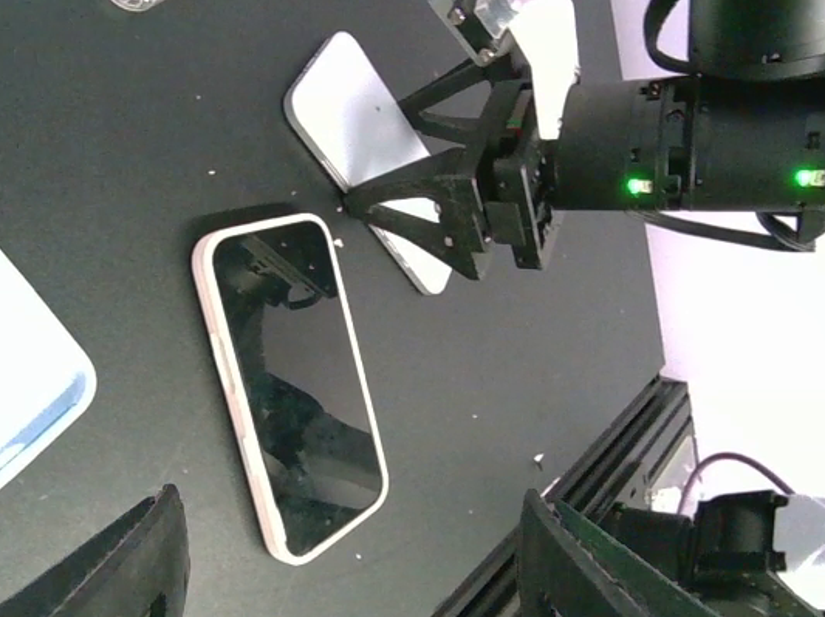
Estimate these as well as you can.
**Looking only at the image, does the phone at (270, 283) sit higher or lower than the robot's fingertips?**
The phone at (270, 283) is higher in the image.

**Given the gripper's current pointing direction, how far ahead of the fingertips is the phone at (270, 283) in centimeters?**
Roughly 17.5 cm ahead of the tips.

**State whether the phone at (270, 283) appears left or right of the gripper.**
Left, I think.

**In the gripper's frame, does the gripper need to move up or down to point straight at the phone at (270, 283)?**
Move down.

